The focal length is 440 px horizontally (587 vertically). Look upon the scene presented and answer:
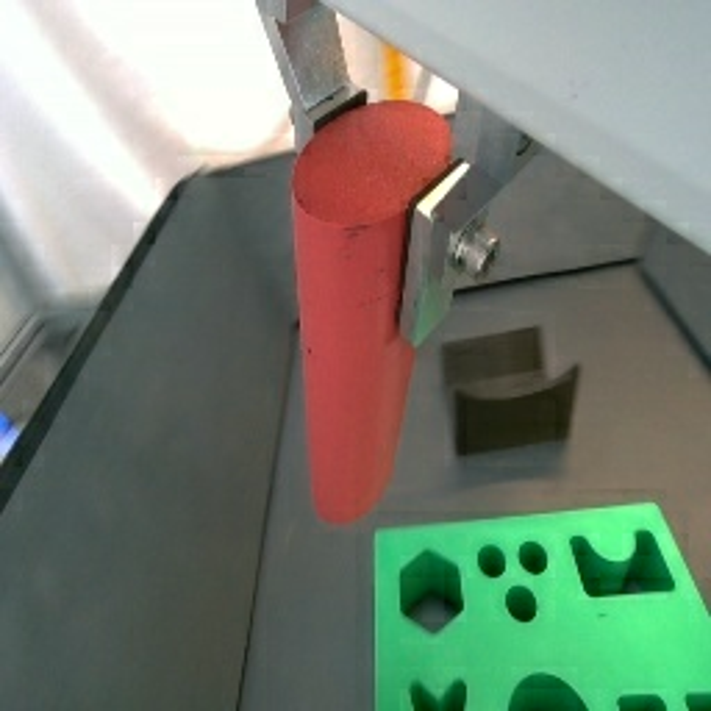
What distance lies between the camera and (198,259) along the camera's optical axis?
0.58 metres

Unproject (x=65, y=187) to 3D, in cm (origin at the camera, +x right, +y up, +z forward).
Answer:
(-52.8, 24.0, 80.6)

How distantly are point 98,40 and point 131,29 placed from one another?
0.192 feet

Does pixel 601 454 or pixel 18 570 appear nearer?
pixel 18 570

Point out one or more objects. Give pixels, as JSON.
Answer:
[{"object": "fixture", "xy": [506, 390]}]

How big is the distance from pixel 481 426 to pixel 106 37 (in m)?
0.72

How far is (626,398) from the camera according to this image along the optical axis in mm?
472

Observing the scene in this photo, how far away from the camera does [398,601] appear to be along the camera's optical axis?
33.6 cm

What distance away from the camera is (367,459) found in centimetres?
18.3

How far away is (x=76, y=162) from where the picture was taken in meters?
0.78

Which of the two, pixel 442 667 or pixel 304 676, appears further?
pixel 304 676

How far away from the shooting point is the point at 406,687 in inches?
11.80

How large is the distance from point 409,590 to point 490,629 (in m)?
0.08

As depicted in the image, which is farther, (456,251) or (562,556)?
(562,556)

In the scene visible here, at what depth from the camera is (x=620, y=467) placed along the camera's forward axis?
1.392 ft

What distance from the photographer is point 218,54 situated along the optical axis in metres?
0.70

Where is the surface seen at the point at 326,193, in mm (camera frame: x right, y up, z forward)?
(-6, 35, 123)

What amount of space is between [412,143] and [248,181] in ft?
2.12
